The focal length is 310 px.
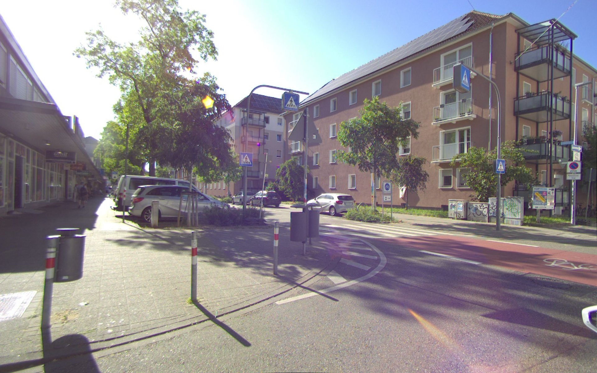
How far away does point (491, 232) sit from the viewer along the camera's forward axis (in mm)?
12279

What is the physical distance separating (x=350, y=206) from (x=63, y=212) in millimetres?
14550

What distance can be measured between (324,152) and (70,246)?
30.1 m

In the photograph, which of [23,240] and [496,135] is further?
[496,135]

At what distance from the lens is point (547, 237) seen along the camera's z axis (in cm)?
1112

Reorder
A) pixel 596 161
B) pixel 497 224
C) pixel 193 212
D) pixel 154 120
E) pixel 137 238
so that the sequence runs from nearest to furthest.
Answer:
pixel 137 238, pixel 154 120, pixel 193 212, pixel 497 224, pixel 596 161

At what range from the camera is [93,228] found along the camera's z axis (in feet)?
29.7

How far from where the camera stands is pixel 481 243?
28.9 ft

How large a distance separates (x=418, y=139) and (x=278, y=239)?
19.8 metres

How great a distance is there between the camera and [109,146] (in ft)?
172

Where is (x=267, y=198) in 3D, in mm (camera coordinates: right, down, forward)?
(-3057, 872, 28341)

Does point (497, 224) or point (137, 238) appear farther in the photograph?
point (497, 224)

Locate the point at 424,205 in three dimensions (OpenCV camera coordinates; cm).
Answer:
(980, 128, 2424)

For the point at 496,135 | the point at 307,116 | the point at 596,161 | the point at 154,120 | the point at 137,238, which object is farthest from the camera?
the point at 596,161

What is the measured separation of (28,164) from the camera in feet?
52.9

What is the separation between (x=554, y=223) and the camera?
15.2 m

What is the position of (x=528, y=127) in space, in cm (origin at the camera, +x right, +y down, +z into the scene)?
(1589, -413, 2138)

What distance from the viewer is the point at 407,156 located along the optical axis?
70.3ft

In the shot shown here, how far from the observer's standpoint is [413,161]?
21.9 meters

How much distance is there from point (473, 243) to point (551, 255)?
1.95 m

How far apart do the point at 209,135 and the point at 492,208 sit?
14.8 meters

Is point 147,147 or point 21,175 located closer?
point 147,147

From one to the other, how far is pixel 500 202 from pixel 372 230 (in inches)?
361
